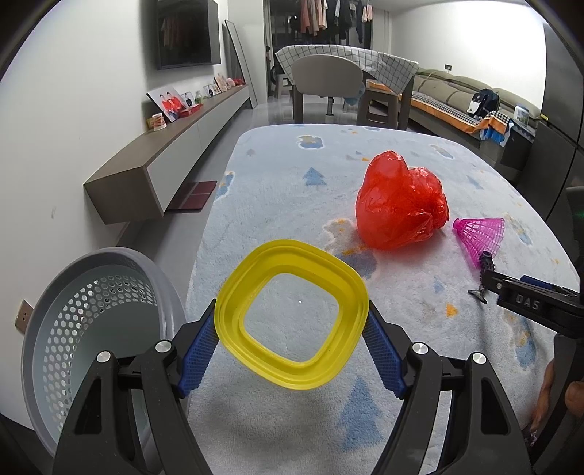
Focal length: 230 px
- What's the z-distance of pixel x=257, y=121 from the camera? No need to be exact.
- around 219 cm
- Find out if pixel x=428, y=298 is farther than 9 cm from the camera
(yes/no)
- yes
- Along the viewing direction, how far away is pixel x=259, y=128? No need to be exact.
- around 51 cm
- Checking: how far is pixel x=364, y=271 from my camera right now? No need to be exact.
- around 20 cm
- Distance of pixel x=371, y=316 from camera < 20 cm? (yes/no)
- yes
